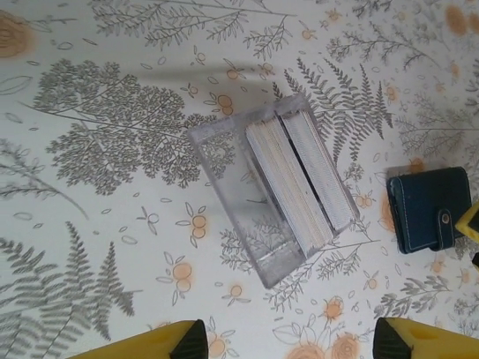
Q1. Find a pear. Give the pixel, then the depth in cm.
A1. I'd need a view that shows the pear, and this one doesn't.

Q2. Find any card holder. Give the pixel, then the depth in cm.
A2. x=428, y=208, 34.1 cm

